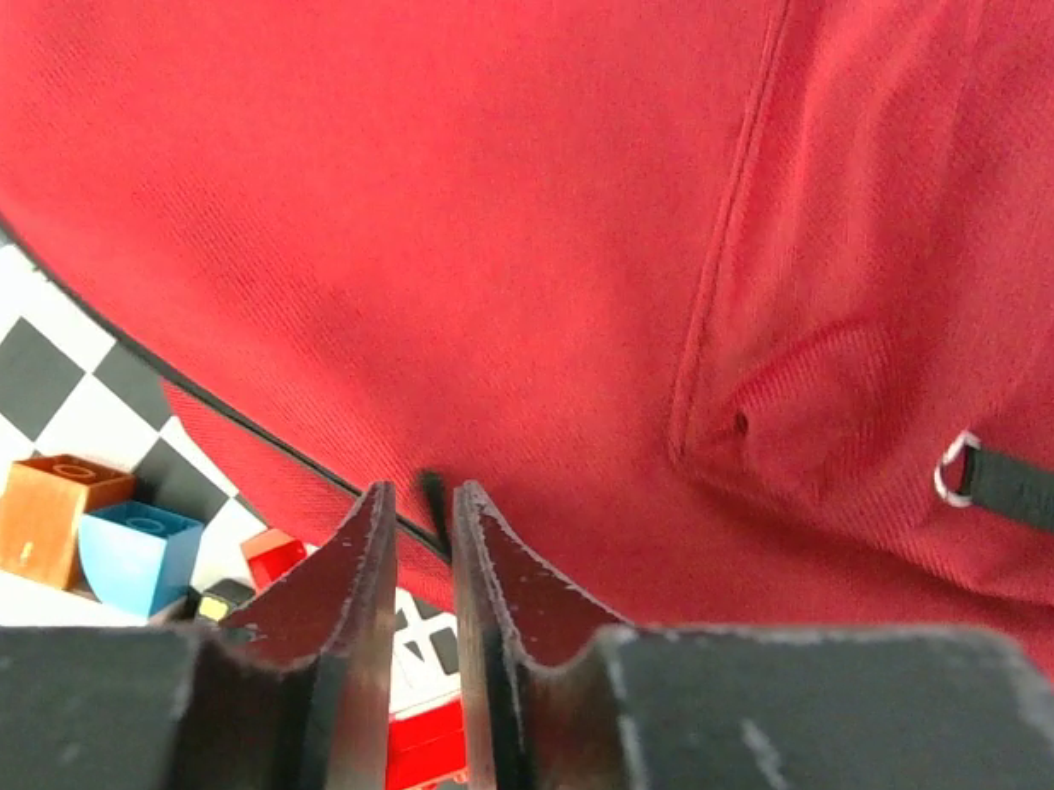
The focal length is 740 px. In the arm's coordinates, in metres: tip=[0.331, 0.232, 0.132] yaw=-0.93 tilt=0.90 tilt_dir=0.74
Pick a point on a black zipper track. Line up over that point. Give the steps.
Black zipper track: pixel (147, 357)
Where the gripper would land: (434, 487)
Gap right in the picture ≈ -0.069 m
Gap up in the picture ≈ 0.030 m
Picture right, in the arm's axes = (cos(yaw), sin(yaw)) = (cos(-0.93), sin(-0.93)) = (0.598, -0.802)
Picture up, in the arm's axes = (-sin(yaw), cos(yaw)) = (0.802, 0.598)
Move = gap right × picture right + gap up × picture up = -0.069 × (0.598, -0.802) + 0.030 × (0.802, 0.598) = (-0.017, 0.073) m
Target = tip + move = (0.331, 0.232) + (-0.017, 0.073) = (0.314, 0.305) m
Length of the move = √((-0.017)² + 0.073²) = 0.075 m
Lined up already (within 0.02 m)? 0.075 ≥ 0.02, so no
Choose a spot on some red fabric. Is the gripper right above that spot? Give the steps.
Red fabric: pixel (630, 256)
Where the gripper would land: (434, 487)
Gap right in the picture ≈ 0.042 m
Gap up in the picture ≈ 0.052 m
Picture right, in the arm's axes = (cos(yaw), sin(yaw)) = (cos(-0.93), sin(-0.93)) = (0.598, -0.802)
Picture up, in the arm's axes = (-sin(yaw), cos(yaw)) = (0.802, 0.598)
Move = gap right × picture right + gap up × picture up = 0.042 × (0.598, -0.802) + 0.052 × (0.802, 0.598) = (0.067, -0.003) m
Target = tip + move = (0.331, 0.232) + (0.067, -0.003) = (0.398, 0.229) m
Length of the move = √(0.067² + (-0.003)²) = 0.067 m
Lined up (within 0.02 m)? 0.067 ≥ 0.02, so no
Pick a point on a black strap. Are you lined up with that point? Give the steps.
Black strap: pixel (1012, 487)
Where the gripper would land: (434, 487)
Gap right in the picture ≈ 0.112 m
Gap up in the picture ≈ 0.003 m
Picture right, in the arm's axes = (cos(yaw), sin(yaw)) = (cos(-0.93), sin(-0.93)) = (0.598, -0.802)
Picture up, in the arm's axes = (-sin(yaw), cos(yaw)) = (0.802, 0.598)
Move = gap right × picture right + gap up × picture up = 0.112 × (0.598, -0.802) + 0.003 × (0.802, 0.598) = (0.069, -0.088) m
Target = tip + move = (0.331, 0.232) + (0.069, -0.088) = (0.400, 0.144) m
Length of the move = √(0.069² + (-0.088)²) = 0.112 m
Lined up (within 0.02 m)? 0.112 ≥ 0.02, so no
